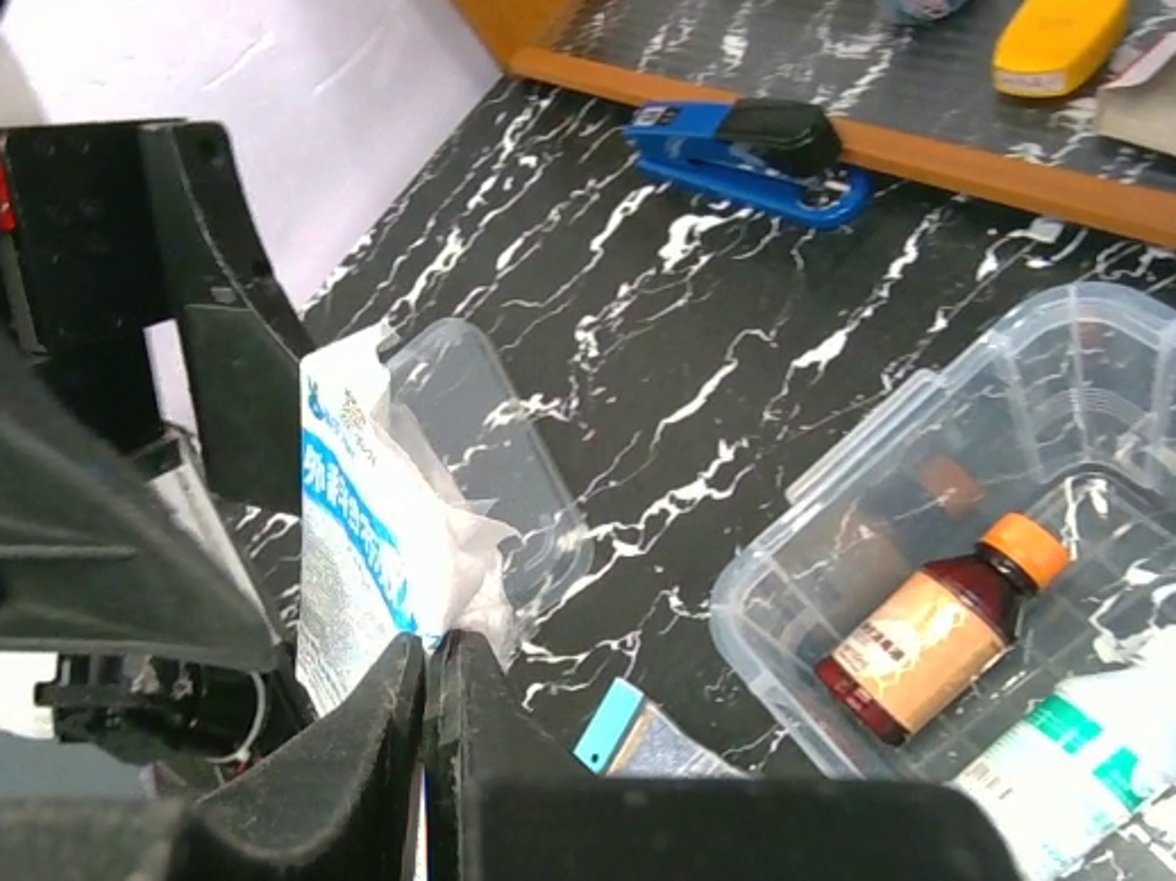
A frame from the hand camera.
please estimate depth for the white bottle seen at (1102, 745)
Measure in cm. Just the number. 29.2
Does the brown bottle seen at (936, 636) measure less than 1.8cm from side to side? No
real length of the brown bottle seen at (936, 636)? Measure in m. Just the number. 0.098
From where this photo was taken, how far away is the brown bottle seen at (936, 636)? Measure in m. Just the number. 0.333
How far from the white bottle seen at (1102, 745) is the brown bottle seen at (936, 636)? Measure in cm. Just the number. 6.2
